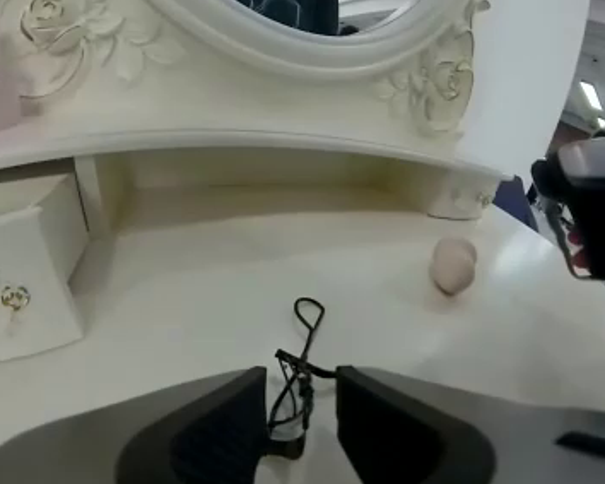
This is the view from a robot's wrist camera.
Can you tell me which is farther away, the spot at (58, 322) or the spot at (257, 240)?
(1) the spot at (257, 240) (2) the spot at (58, 322)
(1) the spot at (257, 240)
Can you tell me which is farther away, the spot at (289, 257) or the spot at (368, 303)?
(1) the spot at (368, 303) (2) the spot at (289, 257)
(2) the spot at (289, 257)
Can you tell me which is farther away, the spot at (289, 252) or the spot at (164, 168)?
(1) the spot at (289, 252) (2) the spot at (164, 168)
(2) the spot at (164, 168)
Is the spot at (279, 165) in excess of 20 centimetres from the lens?
(1) Yes (2) No
(1) Yes
Determine the distance from the spot at (279, 165) to the spot at (289, 257).
(1) 6.4 centimetres (2) 16.1 centimetres (3) 10.1 centimetres (4) 4.0 centimetres
(2) 16.1 centimetres
Estimate the distance that separates the spot at (368, 303) and the spot at (257, 240).
(1) 10.9 centimetres (2) 19.8 centimetres (3) 36.1 centimetres
(1) 10.9 centimetres
How far from the spot at (164, 168) is the spot at (58, 322)?
(1) 20.9 centimetres (2) 36.2 centimetres (3) 12.1 centimetres (4) 62.8 centimetres
(1) 20.9 centimetres
